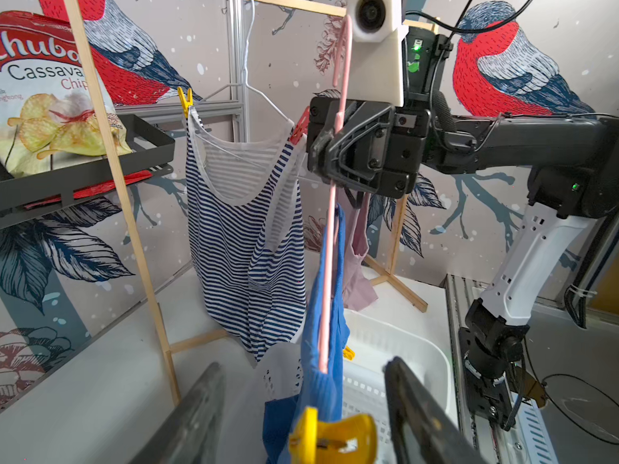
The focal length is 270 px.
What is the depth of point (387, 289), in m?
0.77
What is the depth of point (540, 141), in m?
0.32
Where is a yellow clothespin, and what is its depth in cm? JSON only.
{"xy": [322, 443], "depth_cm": 9.0}
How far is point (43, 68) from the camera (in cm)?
38.2
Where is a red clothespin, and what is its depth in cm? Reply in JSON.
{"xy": [299, 129], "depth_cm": 38.0}
